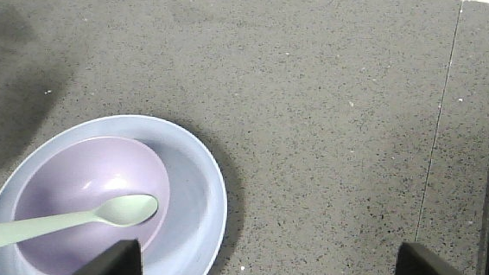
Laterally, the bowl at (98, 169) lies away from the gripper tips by 0.171 meters to the left.
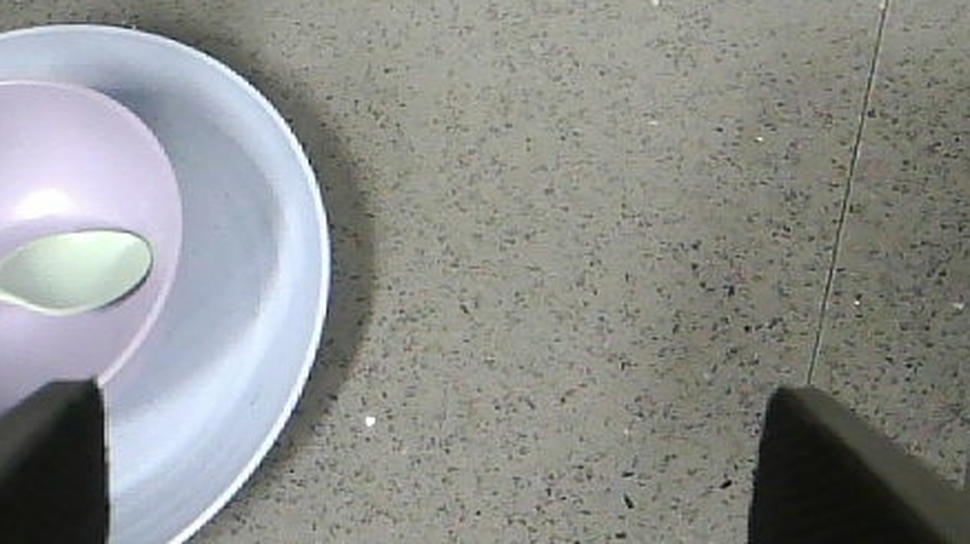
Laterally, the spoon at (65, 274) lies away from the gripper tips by 0.136 meters to the left.
